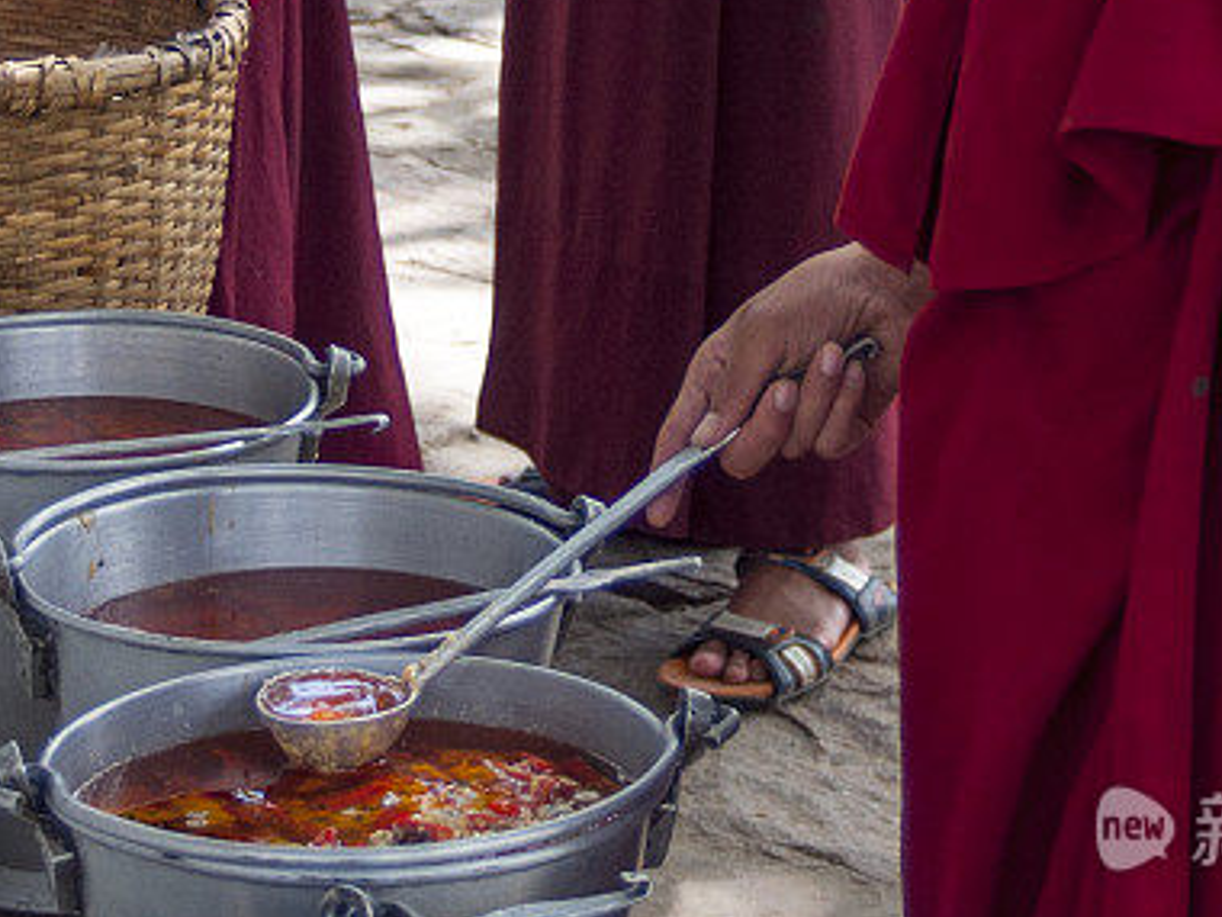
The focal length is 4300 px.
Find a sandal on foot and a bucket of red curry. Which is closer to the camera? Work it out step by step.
Sandal on foot: at (779, 641), depth ≈ 327.5 cm
Bucket of red curry: at (403, 863), depth ≈ 183.3 cm
Comparison: 183.3 < 327.5
Closer to the camera: bucket of red curry
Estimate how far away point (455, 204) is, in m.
4.400
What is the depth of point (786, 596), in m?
3.333
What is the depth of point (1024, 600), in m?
1.797
